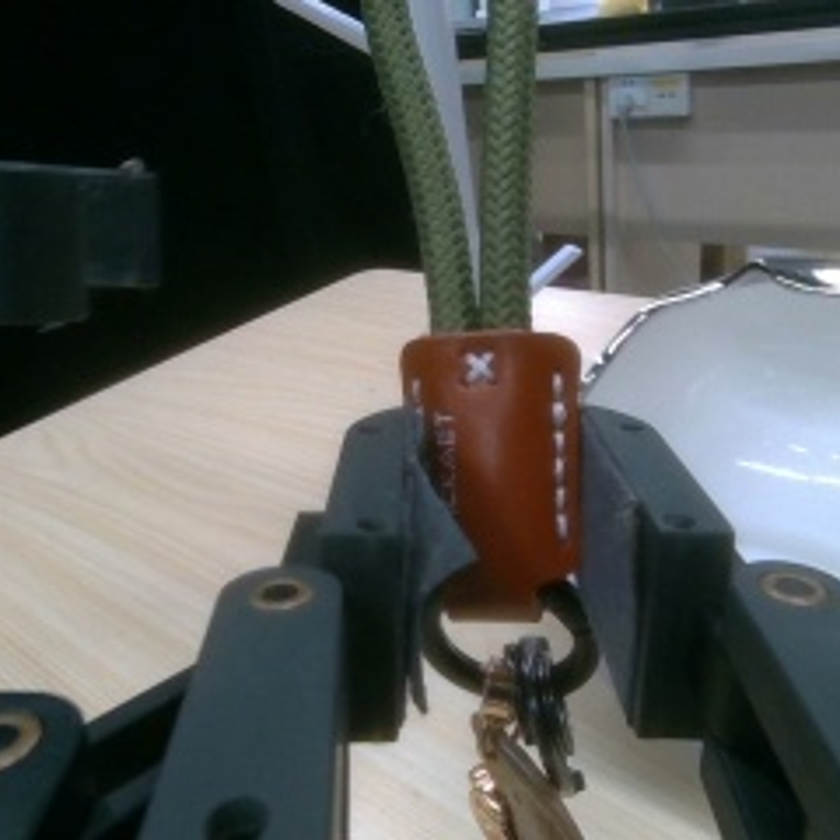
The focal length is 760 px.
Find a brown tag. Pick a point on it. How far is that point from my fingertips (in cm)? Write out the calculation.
Where the fingertips would meet: at (485, 464), depth ≈ 11.2 cm
Brown tag: at (484, 379), depth ≈ 9.1 cm
Ahead = object depth - fingertip depth = 9.1 - 11.2 = -2.1 cm
Right of the fingertips ≈ -0.2 cm
Down from the fingertips ≈ -1.1 cm
Straight-line distance = √(ahead² + right² + down²) = √((-2.1)² + (-0.2)² + (-1.1)²) = 2.4 cm
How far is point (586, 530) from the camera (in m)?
0.09
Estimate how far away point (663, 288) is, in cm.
195.9
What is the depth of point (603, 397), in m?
0.25
